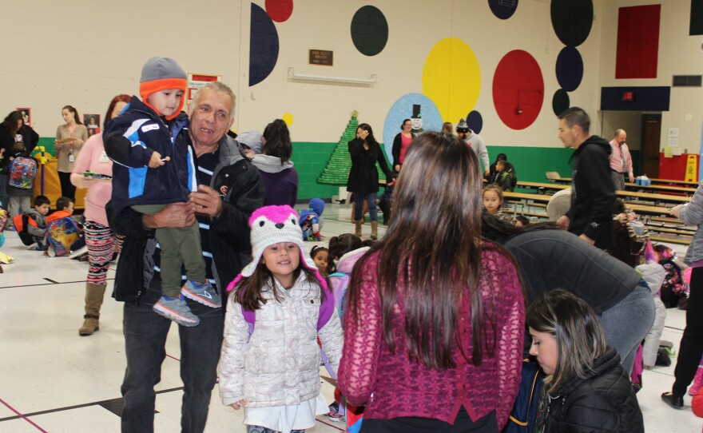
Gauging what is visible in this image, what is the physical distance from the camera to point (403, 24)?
1636 centimetres

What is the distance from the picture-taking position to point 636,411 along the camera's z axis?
8.09ft

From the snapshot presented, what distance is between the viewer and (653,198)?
12500mm

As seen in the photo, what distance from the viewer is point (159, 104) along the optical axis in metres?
2.84

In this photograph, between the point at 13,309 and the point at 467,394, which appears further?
the point at 13,309

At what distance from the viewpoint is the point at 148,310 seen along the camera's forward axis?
276 centimetres

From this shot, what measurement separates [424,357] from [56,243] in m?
7.92

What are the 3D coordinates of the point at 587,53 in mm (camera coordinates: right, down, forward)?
(6364, -4404, 20453)

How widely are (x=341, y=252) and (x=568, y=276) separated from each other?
237 centimetres

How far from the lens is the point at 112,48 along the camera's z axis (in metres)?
12.4

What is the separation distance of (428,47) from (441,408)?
622 inches

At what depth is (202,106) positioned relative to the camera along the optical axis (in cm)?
278

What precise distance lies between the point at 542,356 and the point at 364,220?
34.3 feet

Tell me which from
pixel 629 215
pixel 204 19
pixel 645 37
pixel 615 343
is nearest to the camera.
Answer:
pixel 615 343

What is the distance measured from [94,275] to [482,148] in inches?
331

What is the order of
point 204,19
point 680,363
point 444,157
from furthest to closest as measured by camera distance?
1. point 204,19
2. point 680,363
3. point 444,157

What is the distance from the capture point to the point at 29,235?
9336 mm

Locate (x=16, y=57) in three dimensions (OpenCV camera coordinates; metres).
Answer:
(-5.08, -2.40, 11.49)

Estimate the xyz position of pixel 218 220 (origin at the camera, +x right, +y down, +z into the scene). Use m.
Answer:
(-0.47, 0.02, 2.70)

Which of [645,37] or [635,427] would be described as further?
[645,37]

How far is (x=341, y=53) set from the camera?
605 inches

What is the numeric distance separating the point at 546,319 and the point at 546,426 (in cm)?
36

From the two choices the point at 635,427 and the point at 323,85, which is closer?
the point at 635,427
